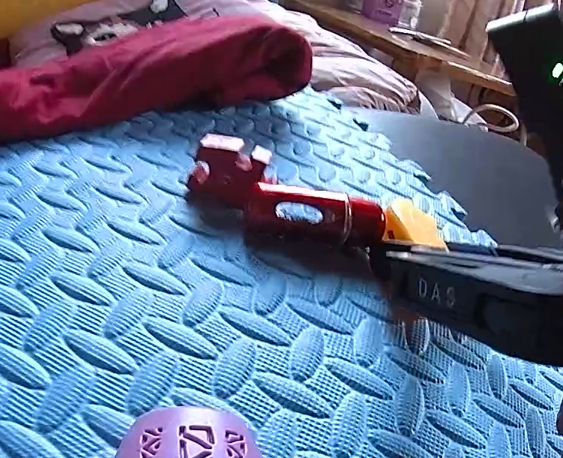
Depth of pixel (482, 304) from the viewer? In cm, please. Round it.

12 centimetres.

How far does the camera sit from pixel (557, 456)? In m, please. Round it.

0.17 metres.

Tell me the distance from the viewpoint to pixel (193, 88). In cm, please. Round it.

33 centimetres.

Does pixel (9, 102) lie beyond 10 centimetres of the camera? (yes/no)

Yes.

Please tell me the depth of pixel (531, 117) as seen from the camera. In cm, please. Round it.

12 centimetres.

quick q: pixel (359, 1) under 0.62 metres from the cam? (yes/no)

No.

